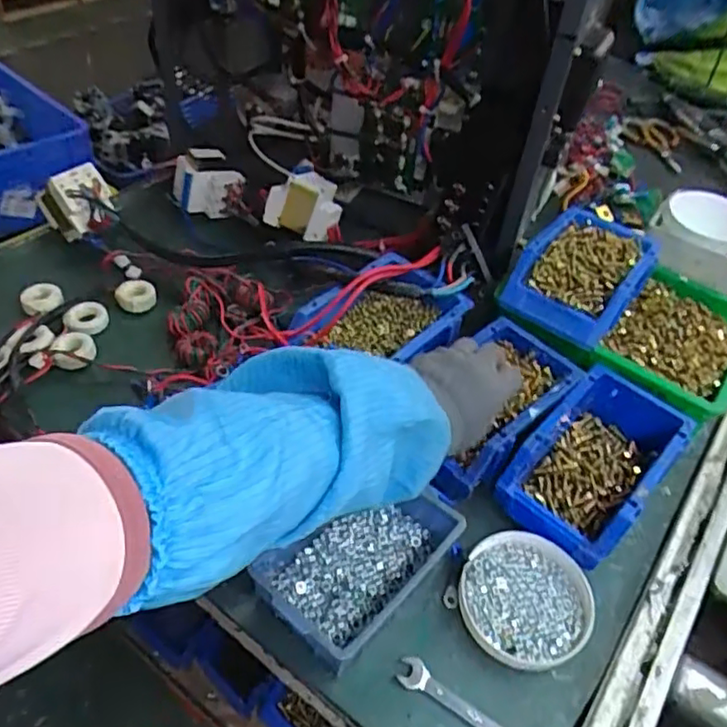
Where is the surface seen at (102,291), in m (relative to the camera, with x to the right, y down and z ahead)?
(-0.309, -0.086, 0.745)

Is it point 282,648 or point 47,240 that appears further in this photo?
point 47,240

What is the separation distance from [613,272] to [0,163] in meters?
1.38

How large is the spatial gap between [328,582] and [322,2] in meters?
0.68

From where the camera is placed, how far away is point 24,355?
2.040ft

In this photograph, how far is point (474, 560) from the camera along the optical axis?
1.717 ft

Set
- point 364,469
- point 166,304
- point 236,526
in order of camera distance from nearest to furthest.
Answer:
point 236,526
point 364,469
point 166,304

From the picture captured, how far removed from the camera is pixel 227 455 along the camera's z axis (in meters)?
0.31

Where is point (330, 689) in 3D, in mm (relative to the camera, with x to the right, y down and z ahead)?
(-24, 238, 461)

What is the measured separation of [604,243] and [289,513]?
19.42 inches

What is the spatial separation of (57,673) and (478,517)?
954 mm

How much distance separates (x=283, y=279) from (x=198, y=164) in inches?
8.13

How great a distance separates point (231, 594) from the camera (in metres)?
0.49

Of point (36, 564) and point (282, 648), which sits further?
point (282, 648)

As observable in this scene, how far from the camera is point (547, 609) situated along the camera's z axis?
506 mm

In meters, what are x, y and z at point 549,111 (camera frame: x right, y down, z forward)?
(0.194, -0.264, 0.659)

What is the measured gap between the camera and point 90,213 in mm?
754

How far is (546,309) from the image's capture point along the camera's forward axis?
64.2 cm

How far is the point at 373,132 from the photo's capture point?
2.807 ft

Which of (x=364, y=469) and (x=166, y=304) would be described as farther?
(x=166, y=304)

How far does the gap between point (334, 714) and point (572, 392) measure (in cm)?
33.7

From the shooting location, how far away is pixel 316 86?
2.858 ft

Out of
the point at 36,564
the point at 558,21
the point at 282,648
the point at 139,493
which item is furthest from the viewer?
the point at 558,21
